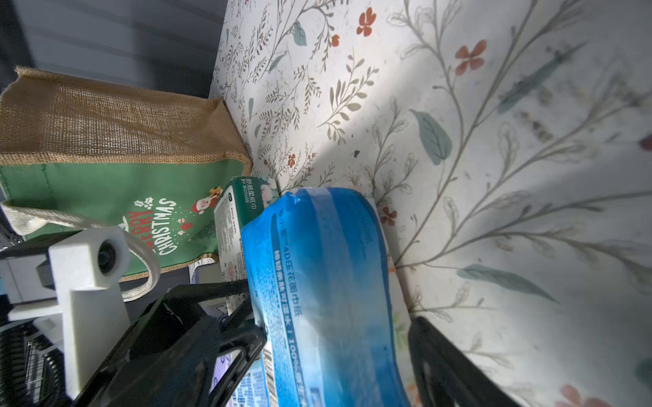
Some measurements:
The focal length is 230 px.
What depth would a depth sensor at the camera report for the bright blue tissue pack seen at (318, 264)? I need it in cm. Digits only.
10.9
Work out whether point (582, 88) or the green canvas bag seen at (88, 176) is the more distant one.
green canvas bag seen at (88, 176)
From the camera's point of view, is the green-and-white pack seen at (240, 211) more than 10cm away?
Yes
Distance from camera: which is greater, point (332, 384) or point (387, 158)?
point (387, 158)
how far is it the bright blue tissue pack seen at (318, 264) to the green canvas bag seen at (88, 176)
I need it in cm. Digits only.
28.2
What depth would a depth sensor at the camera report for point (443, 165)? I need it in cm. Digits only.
12.2
